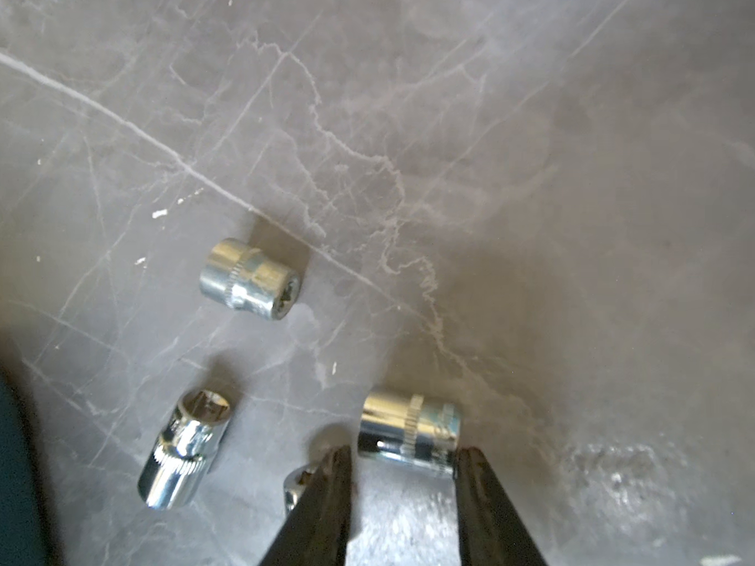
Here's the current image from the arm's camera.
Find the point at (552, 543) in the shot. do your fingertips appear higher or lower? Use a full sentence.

In the shot, the fingertips appear higher than the point at (552, 543).

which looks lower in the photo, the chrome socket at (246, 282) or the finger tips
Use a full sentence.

The finger tips are lower in the photo.

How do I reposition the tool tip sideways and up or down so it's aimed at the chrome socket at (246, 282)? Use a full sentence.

The alignment correction needed for the chrome socket at (246, 282) in the gripper frame is 4.1cm left and 3.5cm up.

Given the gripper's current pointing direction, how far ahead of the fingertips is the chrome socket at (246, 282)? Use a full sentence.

The remaining forward travel before the fingers are even with the chrome socket at (246, 282) is 2.8cm.

